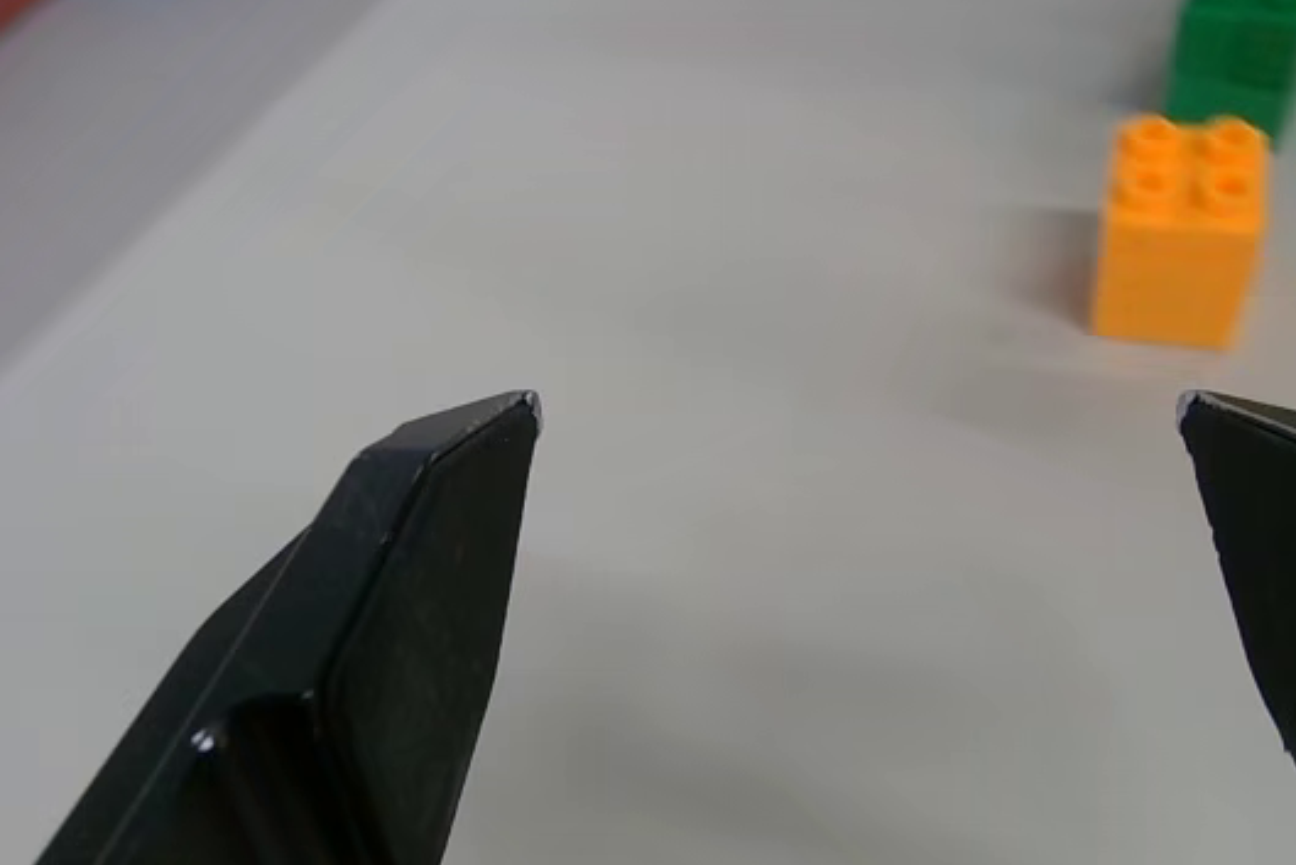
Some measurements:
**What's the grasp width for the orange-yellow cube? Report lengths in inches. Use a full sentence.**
Side to side, the width of the orange-yellow cube is about 1.2 inches.

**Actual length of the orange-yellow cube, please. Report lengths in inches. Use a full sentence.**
The longest measurement of the orange-yellow cube is around 1.8 inches.

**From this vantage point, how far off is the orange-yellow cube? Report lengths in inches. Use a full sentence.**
The estimated depth of the orange-yellow cube from the camera is 7.4 inches.

